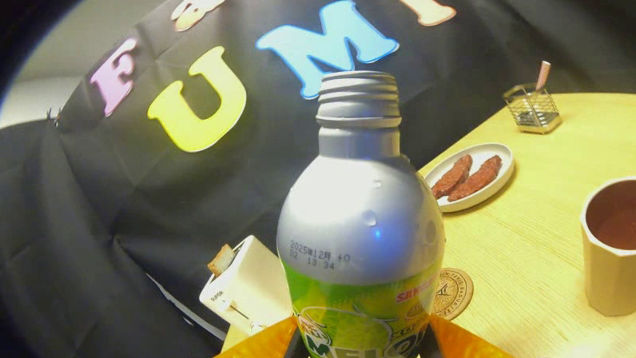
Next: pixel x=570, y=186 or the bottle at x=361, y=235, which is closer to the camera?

the bottle at x=361, y=235

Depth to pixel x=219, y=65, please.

approx. 66.3 cm

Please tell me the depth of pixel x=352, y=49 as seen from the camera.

approx. 65.5 cm

